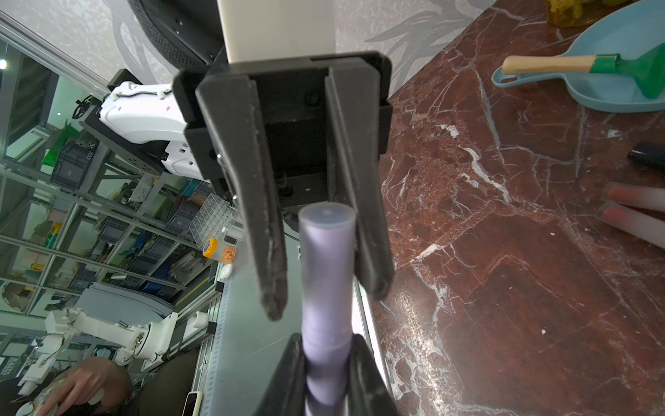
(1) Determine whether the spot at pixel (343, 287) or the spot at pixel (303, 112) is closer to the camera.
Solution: the spot at pixel (343, 287)
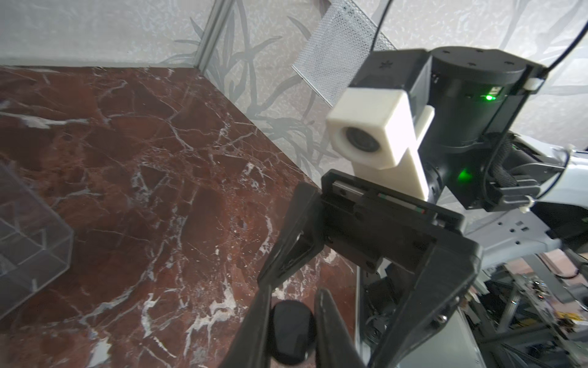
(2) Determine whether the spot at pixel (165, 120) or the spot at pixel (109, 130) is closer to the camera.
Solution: the spot at pixel (109, 130)
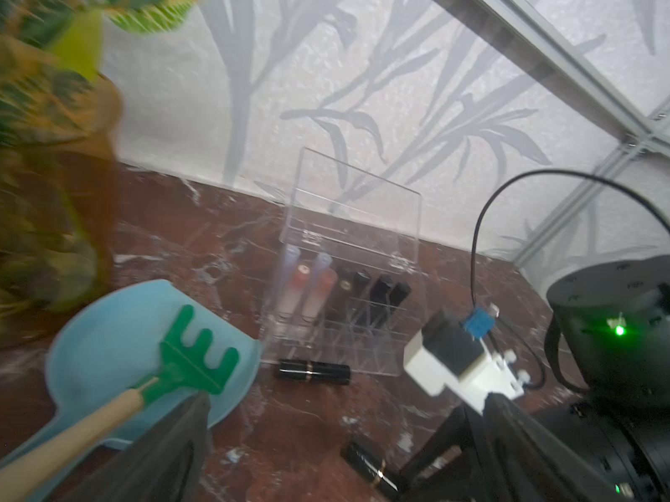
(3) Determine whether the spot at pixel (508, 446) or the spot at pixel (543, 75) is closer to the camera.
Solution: the spot at pixel (508, 446)
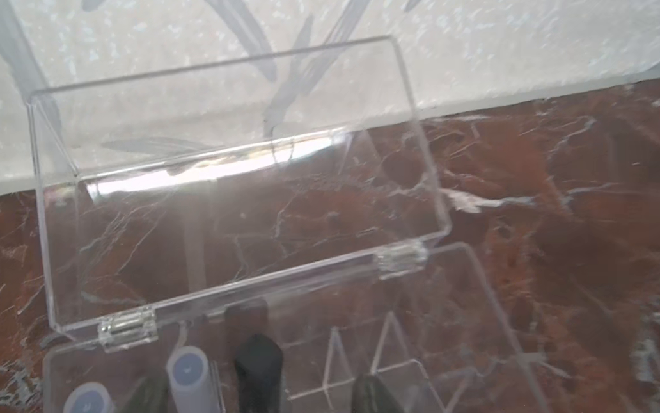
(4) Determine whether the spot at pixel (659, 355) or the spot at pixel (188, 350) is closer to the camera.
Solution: the spot at pixel (188, 350)
